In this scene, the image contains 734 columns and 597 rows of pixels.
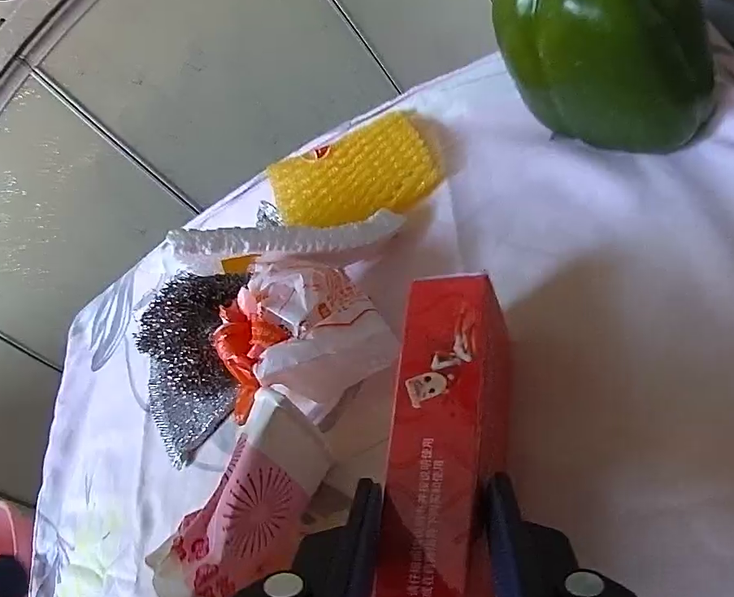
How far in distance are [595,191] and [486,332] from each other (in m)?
0.095

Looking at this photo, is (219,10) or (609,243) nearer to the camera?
(609,243)

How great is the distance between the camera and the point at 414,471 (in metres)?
0.115

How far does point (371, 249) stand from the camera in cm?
21.9

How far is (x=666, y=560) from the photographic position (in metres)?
0.104

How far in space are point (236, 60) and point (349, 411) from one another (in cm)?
69.4

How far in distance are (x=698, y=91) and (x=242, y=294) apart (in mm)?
187

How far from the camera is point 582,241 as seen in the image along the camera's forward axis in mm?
175

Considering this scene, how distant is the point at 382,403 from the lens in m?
0.188

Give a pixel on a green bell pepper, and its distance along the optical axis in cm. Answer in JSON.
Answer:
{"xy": [605, 41], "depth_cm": 13.8}

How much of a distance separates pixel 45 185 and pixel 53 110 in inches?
4.70

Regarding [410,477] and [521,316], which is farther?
[521,316]

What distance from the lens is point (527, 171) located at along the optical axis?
0.681 feet

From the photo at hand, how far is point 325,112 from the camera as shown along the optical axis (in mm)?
823

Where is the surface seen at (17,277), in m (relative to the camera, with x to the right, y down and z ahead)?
(-0.595, -0.057, 0.701)

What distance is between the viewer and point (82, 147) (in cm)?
66.3

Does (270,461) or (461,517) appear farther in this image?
(270,461)

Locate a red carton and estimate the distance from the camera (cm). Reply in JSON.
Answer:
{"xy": [442, 429], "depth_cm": 11.8}

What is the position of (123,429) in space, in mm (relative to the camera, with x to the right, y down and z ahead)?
(-160, 78, 290)
